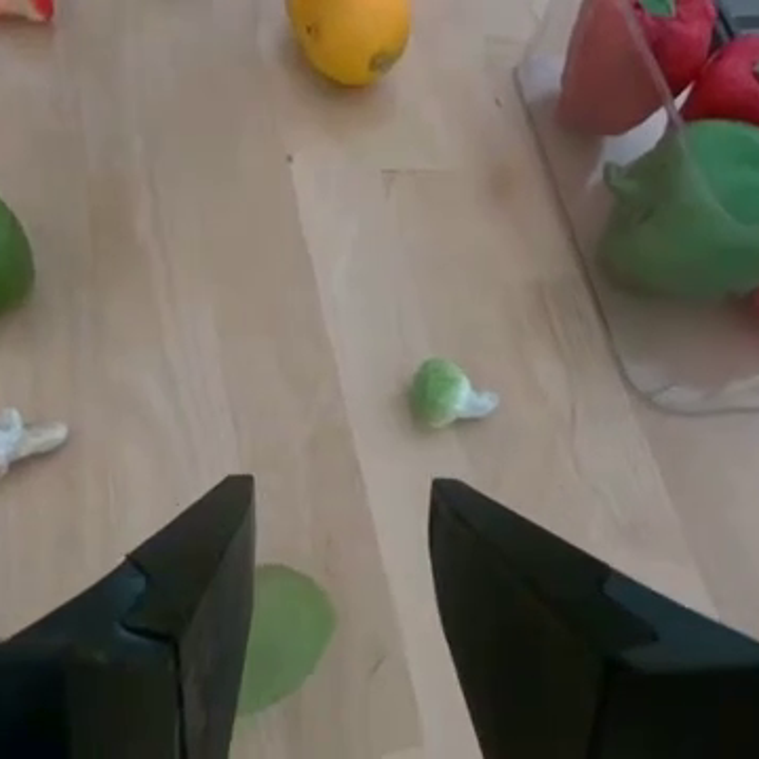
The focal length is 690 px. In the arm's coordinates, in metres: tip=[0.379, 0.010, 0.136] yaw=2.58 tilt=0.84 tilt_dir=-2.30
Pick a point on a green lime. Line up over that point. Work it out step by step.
Green lime: pixel (279, 631)
Going straight down, the gripper lands at: (242, 624)
Error right in the picture: about 0.006 m
Error up in the picture: about -0.007 m
Picture right, in the arm's axes = (cos(yaw), sin(yaw)) = (cos(2.58), sin(2.58)) = (-0.846, 0.533)
Picture up, in the arm's axes = (-sin(yaw), cos(yaw)) = (-0.533, -0.846)
Move = error right * picture right + error up * picture up = 0.006 * (-0.846, 0.533) + (-0.007) * (-0.533, -0.846) = (-0.001, 0.009) m
Target = tip + move = (0.379, 0.010) + (-0.001, 0.009) = (0.378, 0.019) m
Length of the move = sqrt((-0.001)^2 + 0.009^2) = 0.009 m
Lined up to begin with (within 0.02 m)? 0.009 < 0.02, so yes
